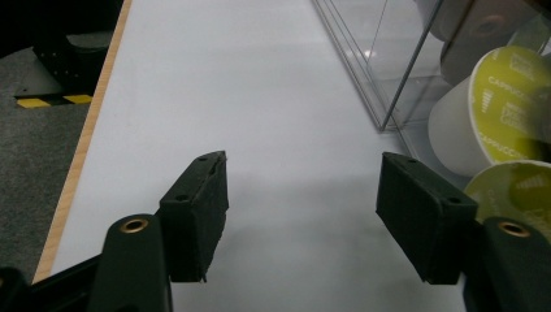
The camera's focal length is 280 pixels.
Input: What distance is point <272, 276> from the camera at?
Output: about 15.5 centimeters
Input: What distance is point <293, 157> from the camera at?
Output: about 20.3 centimeters
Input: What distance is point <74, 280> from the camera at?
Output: about 6.7 centimeters
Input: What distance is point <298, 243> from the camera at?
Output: about 16.6 centimeters
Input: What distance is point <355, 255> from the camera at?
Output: about 16.4 centimeters
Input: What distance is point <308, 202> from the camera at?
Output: about 18.2 centimeters
